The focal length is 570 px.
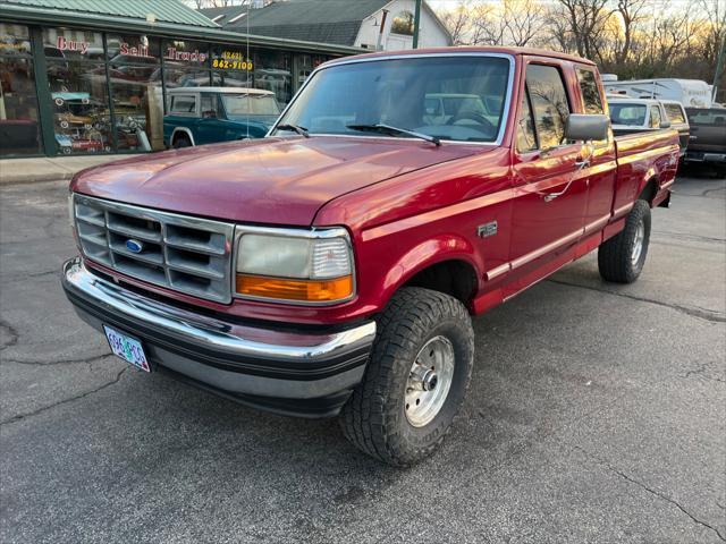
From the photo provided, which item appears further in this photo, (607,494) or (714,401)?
(714,401)

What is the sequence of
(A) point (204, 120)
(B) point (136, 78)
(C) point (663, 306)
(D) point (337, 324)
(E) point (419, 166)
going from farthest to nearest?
(B) point (136, 78) → (A) point (204, 120) → (C) point (663, 306) → (E) point (419, 166) → (D) point (337, 324)

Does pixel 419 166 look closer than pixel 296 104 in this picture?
Yes

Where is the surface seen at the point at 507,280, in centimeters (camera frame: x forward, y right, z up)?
(335, 86, -5)

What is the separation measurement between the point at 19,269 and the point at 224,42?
1180 cm

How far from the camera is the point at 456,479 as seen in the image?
2697 millimetres

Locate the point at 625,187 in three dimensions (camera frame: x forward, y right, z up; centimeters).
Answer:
(489, 227, 73)

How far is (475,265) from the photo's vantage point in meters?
2.94

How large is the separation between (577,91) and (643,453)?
2.59 meters

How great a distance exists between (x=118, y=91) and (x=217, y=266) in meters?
14.1

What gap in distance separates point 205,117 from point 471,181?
10182 mm

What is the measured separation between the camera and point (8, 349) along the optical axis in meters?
3.92

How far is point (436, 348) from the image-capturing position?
285cm

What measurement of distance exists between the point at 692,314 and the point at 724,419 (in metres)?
1.92

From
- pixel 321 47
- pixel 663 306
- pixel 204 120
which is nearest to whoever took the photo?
pixel 663 306

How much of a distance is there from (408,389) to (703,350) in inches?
106

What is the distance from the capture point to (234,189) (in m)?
2.28

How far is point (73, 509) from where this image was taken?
96.5 inches

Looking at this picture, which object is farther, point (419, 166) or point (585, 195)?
point (585, 195)

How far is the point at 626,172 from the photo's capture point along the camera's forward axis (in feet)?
15.8

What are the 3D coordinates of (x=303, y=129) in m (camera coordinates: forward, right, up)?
(3.77, -0.40, 0.95)

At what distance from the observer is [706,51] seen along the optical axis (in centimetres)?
3925

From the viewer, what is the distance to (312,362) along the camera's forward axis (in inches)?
83.7
